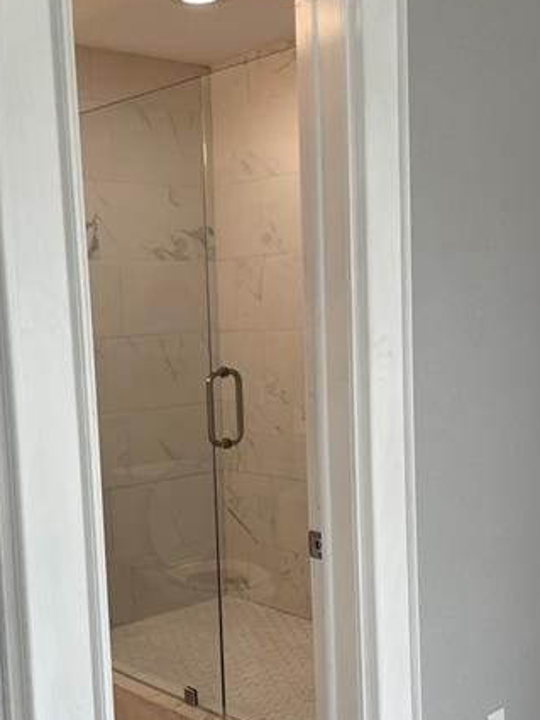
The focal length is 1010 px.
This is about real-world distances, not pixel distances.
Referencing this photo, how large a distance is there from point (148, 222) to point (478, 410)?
184 centimetres

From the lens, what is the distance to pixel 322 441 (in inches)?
77.7

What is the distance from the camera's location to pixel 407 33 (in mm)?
1972

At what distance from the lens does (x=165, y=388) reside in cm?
363

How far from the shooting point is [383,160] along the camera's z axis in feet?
6.28

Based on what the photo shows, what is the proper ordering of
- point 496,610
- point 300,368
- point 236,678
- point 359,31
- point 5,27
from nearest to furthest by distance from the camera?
1. point 5,27
2. point 359,31
3. point 496,610
4. point 236,678
5. point 300,368

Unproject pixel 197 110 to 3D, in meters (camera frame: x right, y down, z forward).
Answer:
(-0.27, -0.90, 3.68)

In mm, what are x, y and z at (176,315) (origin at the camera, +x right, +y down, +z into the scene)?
(-338, -158, 3640)

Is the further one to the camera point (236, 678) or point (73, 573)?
point (236, 678)

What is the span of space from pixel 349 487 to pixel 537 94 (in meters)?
1.02

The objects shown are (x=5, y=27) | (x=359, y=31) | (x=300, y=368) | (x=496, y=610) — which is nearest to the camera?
(x=5, y=27)

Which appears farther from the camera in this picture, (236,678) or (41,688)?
(236,678)

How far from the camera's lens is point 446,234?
209cm

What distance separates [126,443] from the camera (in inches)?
142

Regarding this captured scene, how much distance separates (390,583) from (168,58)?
7.91 ft

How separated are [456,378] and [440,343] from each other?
9 centimetres

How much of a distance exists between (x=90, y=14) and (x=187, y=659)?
203cm

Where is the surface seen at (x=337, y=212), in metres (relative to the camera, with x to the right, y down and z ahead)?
(0.12, -0.27, 1.91)

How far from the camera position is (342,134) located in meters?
1.88

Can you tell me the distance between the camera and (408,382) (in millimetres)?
1993

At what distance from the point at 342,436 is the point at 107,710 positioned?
0.71 metres

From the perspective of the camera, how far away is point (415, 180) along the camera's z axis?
79.4 inches
